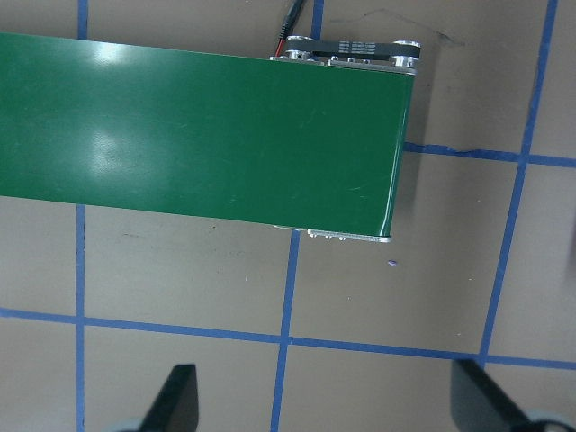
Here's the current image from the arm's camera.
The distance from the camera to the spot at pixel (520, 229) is 462 millimeters.
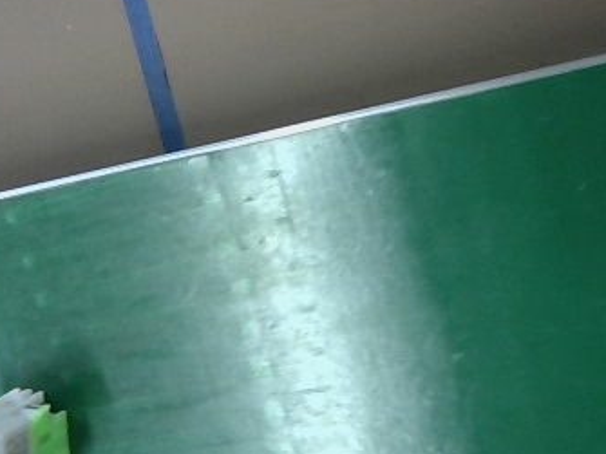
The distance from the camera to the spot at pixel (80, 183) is 280 millimeters.
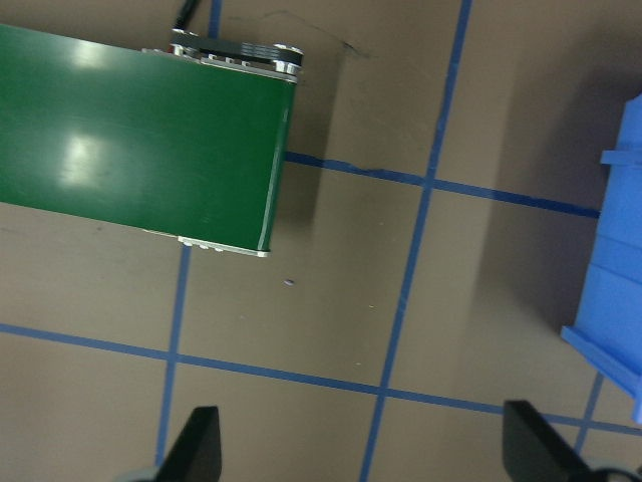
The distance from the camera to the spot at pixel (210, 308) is 500 millimeters.
